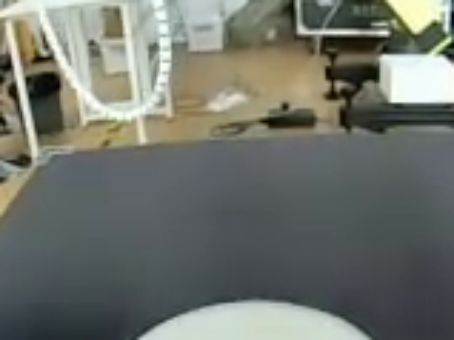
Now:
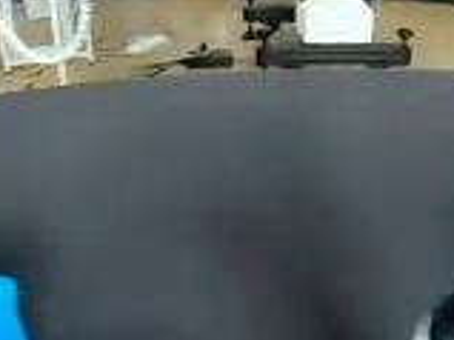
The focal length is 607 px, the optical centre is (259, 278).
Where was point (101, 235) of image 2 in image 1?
hidden
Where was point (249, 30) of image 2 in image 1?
[332, 88]
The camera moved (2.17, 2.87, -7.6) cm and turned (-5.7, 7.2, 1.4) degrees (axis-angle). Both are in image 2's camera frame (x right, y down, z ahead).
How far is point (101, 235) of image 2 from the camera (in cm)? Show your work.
In image 1: hidden, so can't triangulate
Depth ≈ 45.7 cm
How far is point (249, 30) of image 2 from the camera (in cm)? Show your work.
In image 1: (332, 88)
Lens distortion: too large to triangulate
Depth ≈ 295.1 cm
